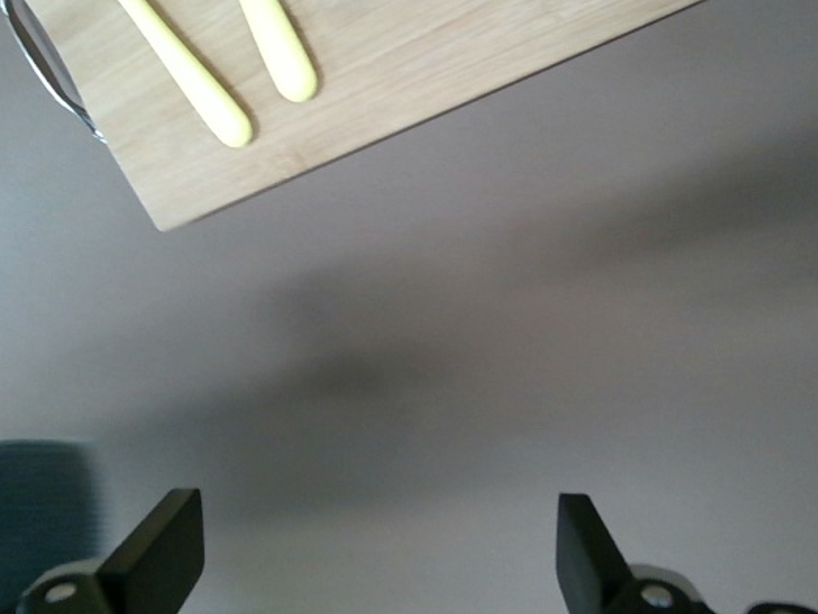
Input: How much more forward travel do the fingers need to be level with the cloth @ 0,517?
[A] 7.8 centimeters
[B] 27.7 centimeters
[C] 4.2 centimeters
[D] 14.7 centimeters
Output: A
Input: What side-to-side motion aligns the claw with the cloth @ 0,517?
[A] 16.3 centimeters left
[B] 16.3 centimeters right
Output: A
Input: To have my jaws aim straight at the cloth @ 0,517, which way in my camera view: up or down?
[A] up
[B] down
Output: B
